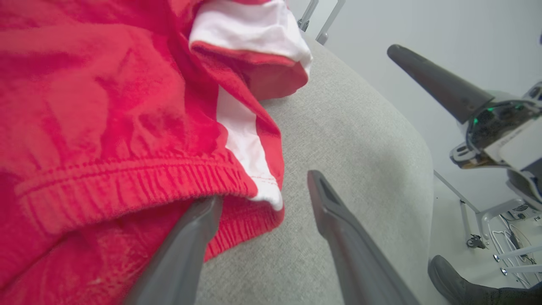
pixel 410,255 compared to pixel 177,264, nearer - Pixel 177,264
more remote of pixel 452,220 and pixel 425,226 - Pixel 452,220
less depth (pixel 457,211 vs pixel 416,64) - Pixel 416,64
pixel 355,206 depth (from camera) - 0.194 m
